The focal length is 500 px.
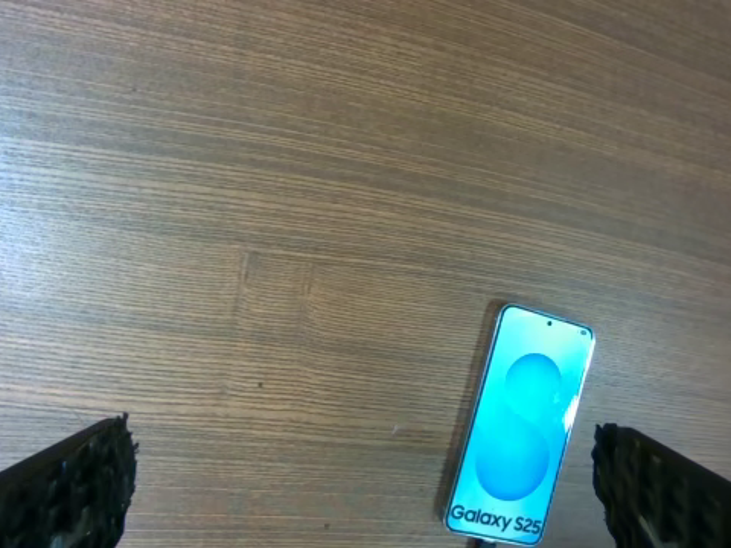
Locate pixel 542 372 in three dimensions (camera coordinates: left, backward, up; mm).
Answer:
(-114, -314, -63)

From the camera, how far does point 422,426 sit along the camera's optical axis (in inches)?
12.01

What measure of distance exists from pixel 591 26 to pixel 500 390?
0.254 meters

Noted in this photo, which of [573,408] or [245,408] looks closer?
[245,408]

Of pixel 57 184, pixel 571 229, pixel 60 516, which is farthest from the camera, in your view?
pixel 571 229

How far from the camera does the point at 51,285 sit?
259 millimetres

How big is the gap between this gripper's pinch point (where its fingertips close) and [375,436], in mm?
213

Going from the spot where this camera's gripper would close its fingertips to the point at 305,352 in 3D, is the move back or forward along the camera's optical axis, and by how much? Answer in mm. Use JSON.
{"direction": "forward", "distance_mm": 194}

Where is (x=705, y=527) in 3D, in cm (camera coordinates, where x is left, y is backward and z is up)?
(-4.8, -6.8, -3.6)

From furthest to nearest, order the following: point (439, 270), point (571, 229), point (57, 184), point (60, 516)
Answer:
point (571, 229) > point (439, 270) > point (57, 184) > point (60, 516)

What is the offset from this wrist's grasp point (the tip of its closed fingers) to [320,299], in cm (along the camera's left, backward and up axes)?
(2.7, -19.6, 1.9)

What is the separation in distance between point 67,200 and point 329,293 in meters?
0.148

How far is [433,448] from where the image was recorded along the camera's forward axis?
30.6 centimetres

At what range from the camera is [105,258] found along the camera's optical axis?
26.5 centimetres

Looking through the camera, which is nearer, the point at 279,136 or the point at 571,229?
the point at 279,136

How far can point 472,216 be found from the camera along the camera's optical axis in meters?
0.313

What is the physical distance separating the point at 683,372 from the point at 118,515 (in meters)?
0.379

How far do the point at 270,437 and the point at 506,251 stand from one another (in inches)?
7.28

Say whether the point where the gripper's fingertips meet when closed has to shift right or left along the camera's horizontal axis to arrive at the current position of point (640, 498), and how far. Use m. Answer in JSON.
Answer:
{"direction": "right", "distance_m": 0.046}

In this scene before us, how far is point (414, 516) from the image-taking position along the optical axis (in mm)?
304

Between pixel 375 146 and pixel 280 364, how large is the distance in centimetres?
14.1

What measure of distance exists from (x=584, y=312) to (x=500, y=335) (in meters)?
0.069

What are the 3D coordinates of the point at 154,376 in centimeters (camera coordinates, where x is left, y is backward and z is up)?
(11.5, -27.1, -5.6)

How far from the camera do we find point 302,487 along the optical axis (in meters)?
0.288

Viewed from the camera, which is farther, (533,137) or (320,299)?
(533,137)

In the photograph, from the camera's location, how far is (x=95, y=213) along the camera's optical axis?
0.868 ft

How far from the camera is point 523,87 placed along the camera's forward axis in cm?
32.2
